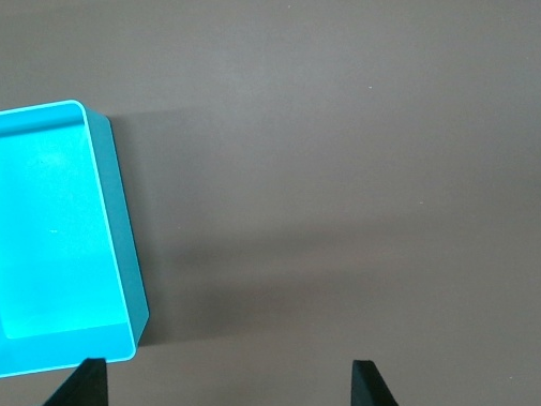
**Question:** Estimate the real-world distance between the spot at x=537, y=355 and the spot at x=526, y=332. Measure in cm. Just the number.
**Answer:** 4.1

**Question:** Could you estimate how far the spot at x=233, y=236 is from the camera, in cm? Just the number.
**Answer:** 58.8

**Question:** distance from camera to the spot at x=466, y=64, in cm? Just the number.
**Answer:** 56.2

